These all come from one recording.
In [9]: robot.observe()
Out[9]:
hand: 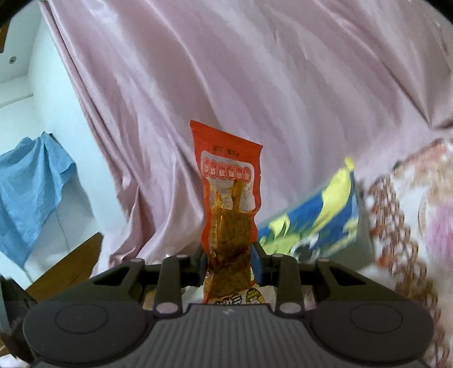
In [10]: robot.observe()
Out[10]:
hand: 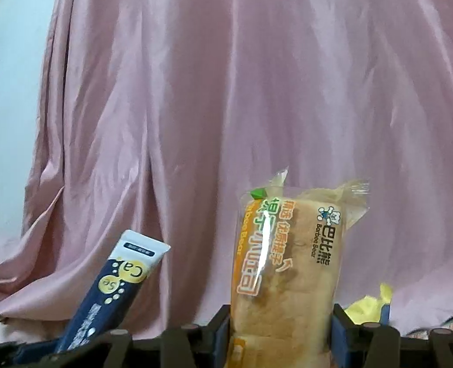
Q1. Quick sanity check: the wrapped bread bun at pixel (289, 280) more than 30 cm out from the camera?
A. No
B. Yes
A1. A

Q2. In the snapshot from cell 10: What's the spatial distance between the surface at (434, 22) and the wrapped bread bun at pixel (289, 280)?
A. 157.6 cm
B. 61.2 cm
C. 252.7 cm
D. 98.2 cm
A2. B

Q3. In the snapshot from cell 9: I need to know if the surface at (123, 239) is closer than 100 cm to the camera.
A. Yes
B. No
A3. A

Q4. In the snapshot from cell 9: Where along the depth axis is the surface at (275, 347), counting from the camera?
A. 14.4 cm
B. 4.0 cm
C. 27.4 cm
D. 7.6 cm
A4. B

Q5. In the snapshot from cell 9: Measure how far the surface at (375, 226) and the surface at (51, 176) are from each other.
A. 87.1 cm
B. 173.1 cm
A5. B

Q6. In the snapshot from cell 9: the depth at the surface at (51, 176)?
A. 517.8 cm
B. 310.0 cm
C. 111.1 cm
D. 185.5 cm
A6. C

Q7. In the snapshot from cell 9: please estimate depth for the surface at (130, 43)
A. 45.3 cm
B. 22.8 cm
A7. A

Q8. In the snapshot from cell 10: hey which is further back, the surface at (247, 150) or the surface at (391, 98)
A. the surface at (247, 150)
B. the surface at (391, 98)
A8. A

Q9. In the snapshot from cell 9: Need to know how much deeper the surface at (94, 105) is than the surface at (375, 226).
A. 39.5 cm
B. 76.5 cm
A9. A

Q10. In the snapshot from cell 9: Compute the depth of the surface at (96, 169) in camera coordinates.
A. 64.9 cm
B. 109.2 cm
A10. B

